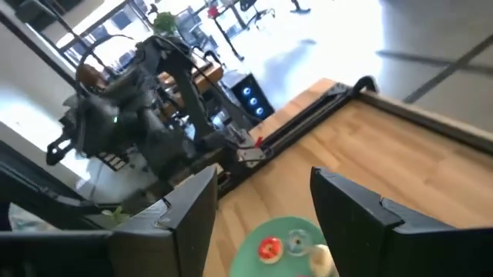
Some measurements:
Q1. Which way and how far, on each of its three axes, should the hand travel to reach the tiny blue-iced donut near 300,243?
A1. Right 8.6 cm; down 27.3 cm; forward 24.9 cm

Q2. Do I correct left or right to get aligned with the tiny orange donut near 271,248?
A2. Right

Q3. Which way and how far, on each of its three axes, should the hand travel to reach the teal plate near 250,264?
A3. Left 0.1 cm; down 33.8 cm; forward 26.4 cm

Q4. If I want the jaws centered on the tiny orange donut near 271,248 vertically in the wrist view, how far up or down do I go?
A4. Down 29.9 cm

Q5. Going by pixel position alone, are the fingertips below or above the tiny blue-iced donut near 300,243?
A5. Above

